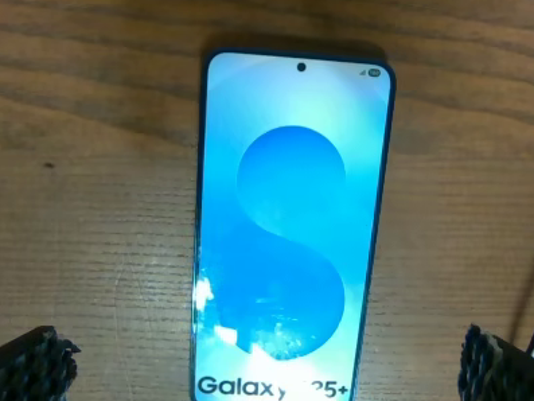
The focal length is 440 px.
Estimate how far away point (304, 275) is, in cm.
18.5
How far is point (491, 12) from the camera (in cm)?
17.5
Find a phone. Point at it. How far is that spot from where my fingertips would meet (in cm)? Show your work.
Where the fingertips would meet: at (265, 358), depth ≈ 9.5 cm
Phone: at (295, 108), depth ≈ 16.9 cm
Ahead = object depth - fingertip depth = 16.9 - 9.5 = 7.4 cm
Right of the fingertips ≈ 1.1 cm
Down from the fingertips ≈ -7.1 cm
Distance = √(ahead² + right² + down²) = √(7.4² + 1.1² + (-7.1)²) = 10.3 cm
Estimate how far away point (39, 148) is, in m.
0.175
